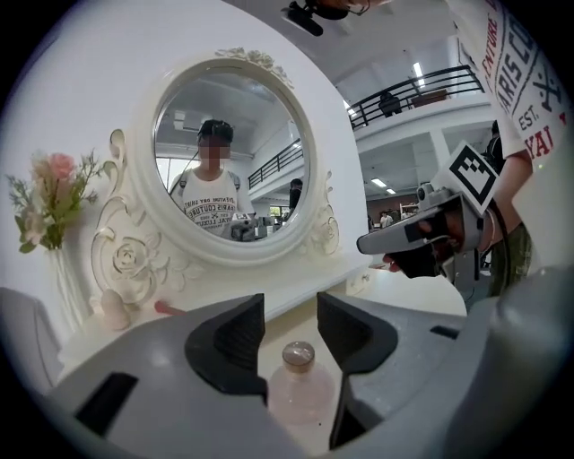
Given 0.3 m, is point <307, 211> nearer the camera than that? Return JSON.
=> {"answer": false}
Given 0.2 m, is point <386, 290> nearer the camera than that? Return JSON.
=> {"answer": false}
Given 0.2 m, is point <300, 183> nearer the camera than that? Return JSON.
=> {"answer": false}
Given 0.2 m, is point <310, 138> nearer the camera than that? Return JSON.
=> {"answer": false}
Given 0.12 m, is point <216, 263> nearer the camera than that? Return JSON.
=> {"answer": false}
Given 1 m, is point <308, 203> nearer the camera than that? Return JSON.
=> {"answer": true}
